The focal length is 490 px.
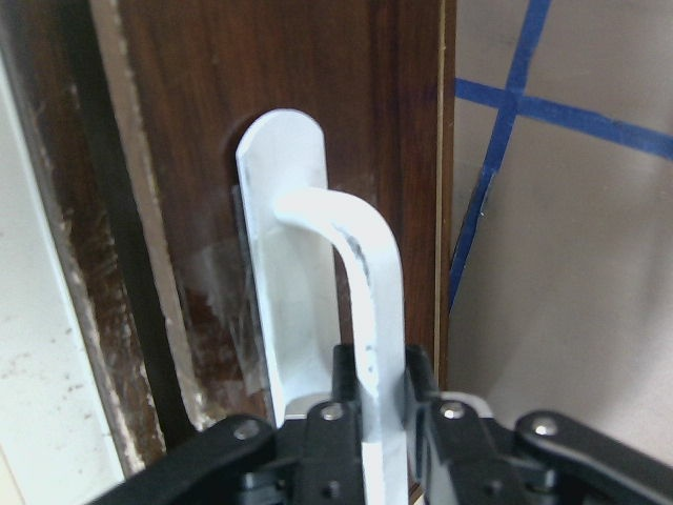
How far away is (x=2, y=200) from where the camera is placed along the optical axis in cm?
12.1

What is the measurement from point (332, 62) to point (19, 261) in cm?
11.0

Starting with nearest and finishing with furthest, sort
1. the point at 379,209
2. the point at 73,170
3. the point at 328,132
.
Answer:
the point at 73,170 → the point at 328,132 → the point at 379,209

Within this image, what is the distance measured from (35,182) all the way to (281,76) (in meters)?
0.071

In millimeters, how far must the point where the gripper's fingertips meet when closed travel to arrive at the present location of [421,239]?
123

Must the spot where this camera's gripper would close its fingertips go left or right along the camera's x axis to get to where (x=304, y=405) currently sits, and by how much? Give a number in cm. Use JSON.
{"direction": "left", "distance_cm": 2.1}

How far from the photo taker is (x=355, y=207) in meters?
0.127

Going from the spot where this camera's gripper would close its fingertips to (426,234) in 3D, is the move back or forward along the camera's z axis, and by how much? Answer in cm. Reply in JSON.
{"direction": "forward", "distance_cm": 11.3}

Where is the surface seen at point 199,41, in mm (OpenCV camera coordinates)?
(-36, -52, 121)

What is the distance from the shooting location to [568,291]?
0.850 feet

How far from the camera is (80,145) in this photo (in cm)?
12.5

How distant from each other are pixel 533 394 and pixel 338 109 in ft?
0.706

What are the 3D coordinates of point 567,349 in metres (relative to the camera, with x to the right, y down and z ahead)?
(0.122, 0.055, 0.270)

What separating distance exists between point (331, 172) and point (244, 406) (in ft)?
0.279

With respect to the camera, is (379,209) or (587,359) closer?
(379,209)

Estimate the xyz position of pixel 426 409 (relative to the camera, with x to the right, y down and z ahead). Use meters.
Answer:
(0.019, 0.038, 0.117)

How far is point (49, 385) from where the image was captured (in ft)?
0.460

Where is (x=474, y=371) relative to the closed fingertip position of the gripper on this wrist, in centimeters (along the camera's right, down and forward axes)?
(7.2, 4.0, 15.8)

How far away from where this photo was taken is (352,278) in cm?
12.5

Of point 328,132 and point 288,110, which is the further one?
point 328,132

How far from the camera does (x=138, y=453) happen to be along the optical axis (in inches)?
6.23

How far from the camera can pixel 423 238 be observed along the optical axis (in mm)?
271

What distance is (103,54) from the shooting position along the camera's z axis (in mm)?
113

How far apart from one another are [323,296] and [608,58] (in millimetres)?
164

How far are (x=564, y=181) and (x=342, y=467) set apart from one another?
0.204 metres

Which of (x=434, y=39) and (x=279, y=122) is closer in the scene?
(x=279, y=122)

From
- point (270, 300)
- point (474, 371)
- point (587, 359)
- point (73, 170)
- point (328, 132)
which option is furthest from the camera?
point (474, 371)
